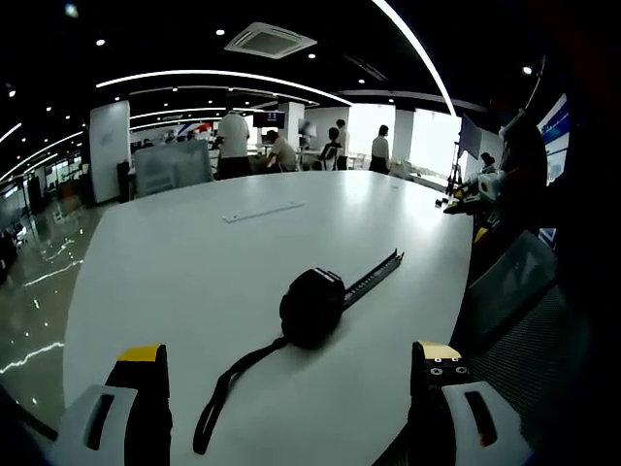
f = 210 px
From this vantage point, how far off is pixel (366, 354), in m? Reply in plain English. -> In camera coordinates, pixel (366, 354) has a depth of 0.231 m.
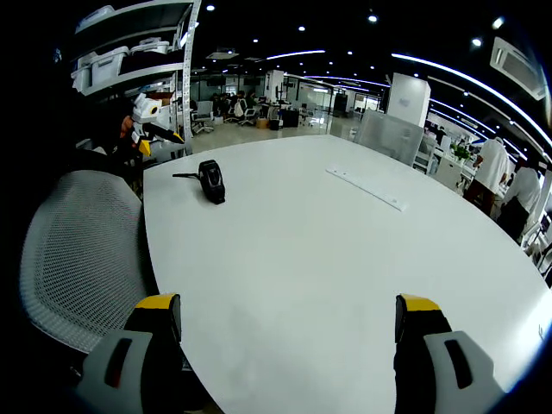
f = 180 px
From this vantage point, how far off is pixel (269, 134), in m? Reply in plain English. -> In camera coordinates, pixel (269, 134) has a depth of 4.060 m.
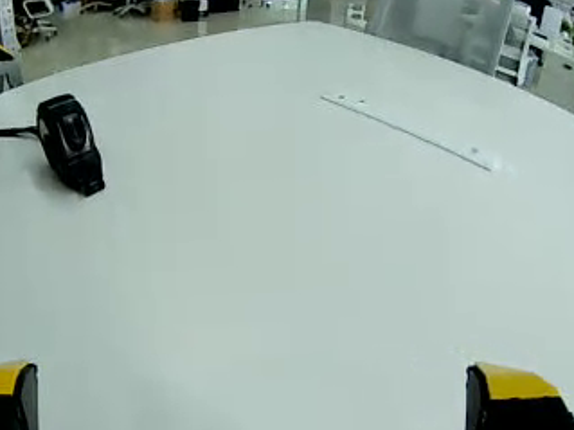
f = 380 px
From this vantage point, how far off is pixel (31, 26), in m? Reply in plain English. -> In camera coordinates, pixel (31, 26) has a depth of 3.477 m.
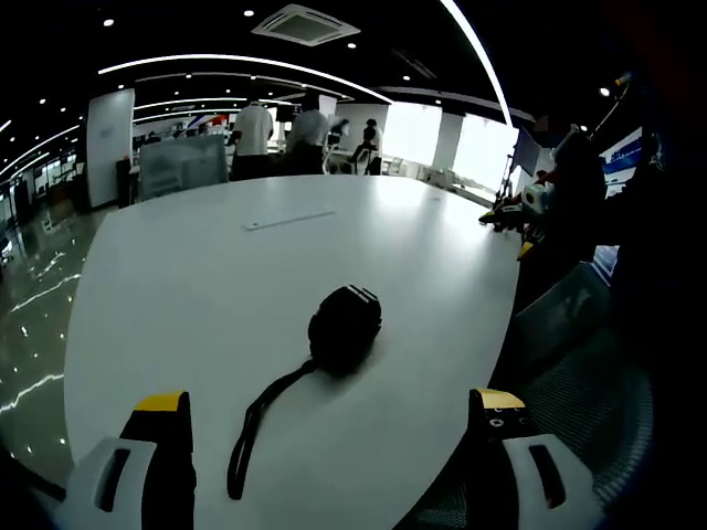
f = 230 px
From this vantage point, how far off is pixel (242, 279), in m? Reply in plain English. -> In camera coordinates, pixel (242, 279) has a depth of 0.373 m.
